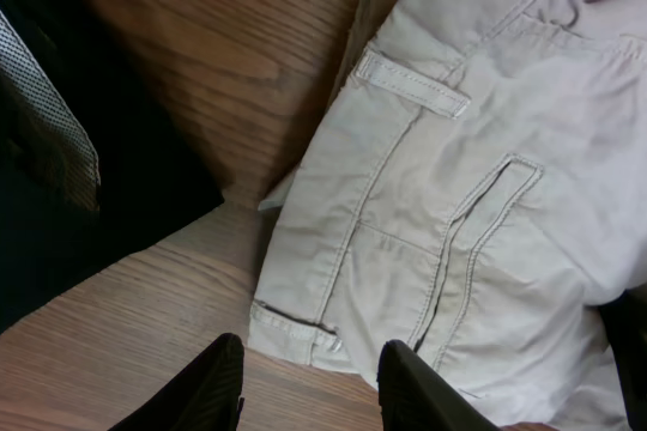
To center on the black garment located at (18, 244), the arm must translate left.
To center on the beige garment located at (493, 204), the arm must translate right.
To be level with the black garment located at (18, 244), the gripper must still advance 8 cm.
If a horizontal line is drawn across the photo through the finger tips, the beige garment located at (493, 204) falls above it.
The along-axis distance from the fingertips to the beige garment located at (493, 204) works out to 12 cm.
